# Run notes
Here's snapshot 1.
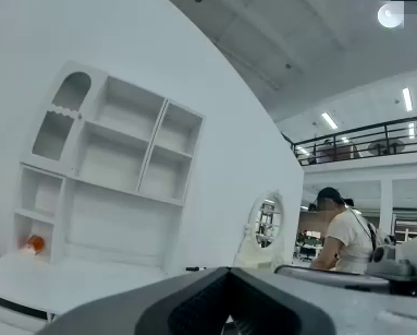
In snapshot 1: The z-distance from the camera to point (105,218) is 1.0m.
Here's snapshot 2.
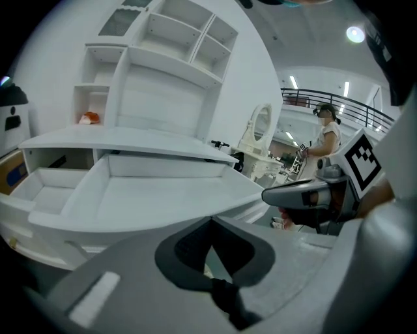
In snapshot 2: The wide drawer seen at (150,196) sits 0.3m from the camera.
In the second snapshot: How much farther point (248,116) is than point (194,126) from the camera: 0.3m.
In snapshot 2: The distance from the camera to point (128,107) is 0.5m.
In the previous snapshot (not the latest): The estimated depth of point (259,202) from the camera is 1.6m.
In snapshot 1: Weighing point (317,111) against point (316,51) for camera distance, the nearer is point (316,51).
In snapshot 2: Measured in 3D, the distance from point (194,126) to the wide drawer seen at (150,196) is 0.8m.
